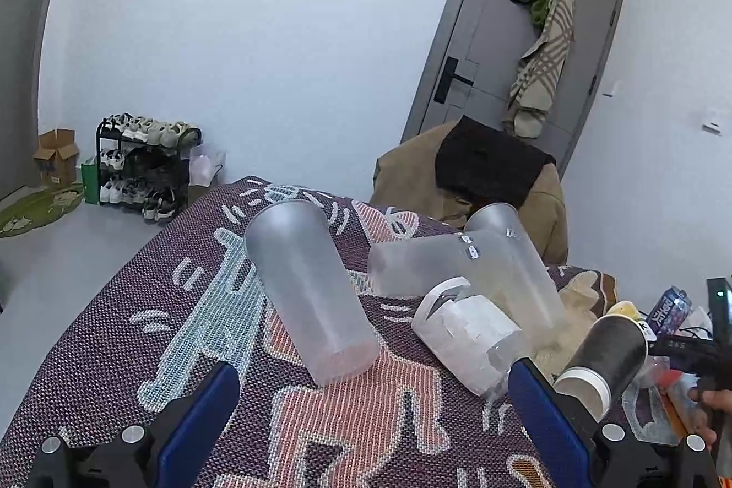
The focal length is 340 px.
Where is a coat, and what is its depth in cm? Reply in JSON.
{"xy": [483, 180], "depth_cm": 90.3}
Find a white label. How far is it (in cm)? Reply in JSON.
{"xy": [475, 340], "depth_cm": 26.4}
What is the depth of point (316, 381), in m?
0.245
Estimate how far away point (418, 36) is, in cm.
132.0
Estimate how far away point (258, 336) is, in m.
0.274
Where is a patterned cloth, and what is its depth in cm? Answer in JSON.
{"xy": [318, 466], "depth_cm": 19.6}
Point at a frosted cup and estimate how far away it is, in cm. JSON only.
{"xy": [312, 296], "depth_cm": 25.4}
